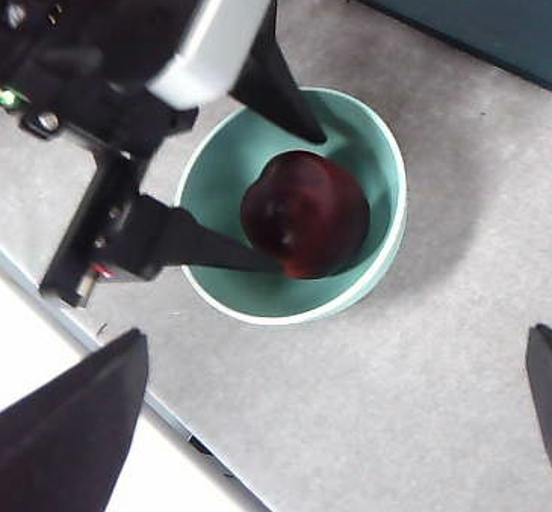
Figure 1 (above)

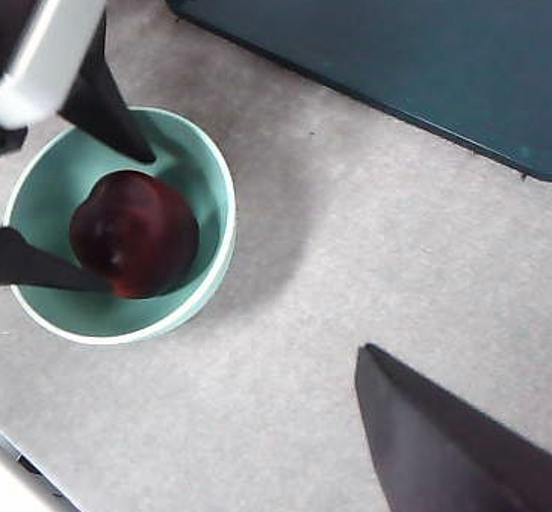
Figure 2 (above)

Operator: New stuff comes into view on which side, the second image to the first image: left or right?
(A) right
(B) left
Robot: B
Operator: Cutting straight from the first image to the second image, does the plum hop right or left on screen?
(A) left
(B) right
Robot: A
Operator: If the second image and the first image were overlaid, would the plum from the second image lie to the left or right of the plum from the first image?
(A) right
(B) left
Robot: B
